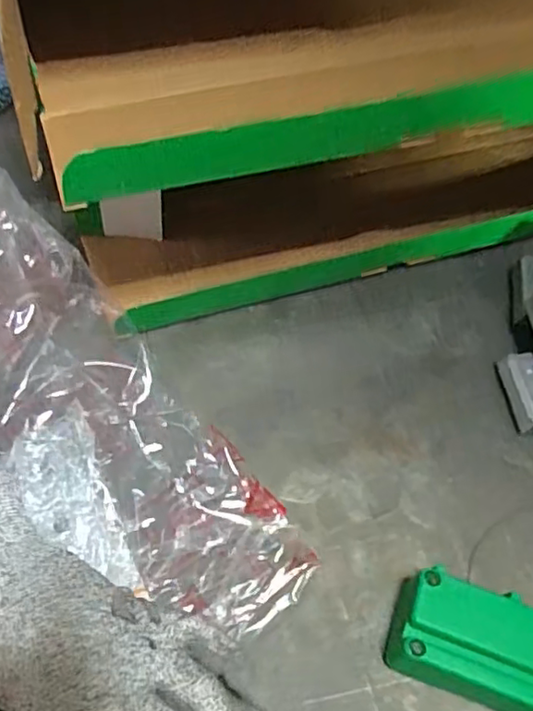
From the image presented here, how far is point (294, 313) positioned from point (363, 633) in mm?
190

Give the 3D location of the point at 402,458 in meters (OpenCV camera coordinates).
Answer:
(0.069, 0.062, 0.350)

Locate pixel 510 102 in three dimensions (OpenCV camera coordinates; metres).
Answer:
(0.104, -0.106, 0.326)

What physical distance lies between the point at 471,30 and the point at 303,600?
328 mm

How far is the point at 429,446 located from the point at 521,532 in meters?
0.06

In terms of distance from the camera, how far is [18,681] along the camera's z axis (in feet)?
0.62

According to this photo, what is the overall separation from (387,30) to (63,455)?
29.5 centimetres

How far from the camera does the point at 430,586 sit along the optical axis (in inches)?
11.31

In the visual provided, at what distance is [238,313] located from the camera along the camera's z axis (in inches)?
15.40

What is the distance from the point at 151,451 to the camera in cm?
30.9

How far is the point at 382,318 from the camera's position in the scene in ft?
1.32

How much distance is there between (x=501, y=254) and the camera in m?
0.45

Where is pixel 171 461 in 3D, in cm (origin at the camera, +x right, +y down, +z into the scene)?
(-5.1, 5.9, 31.3)

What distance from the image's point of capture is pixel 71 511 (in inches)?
11.10

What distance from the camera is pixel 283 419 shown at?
354 mm

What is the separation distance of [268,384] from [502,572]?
0.509 ft

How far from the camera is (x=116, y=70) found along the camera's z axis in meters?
0.36

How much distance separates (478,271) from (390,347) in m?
0.10
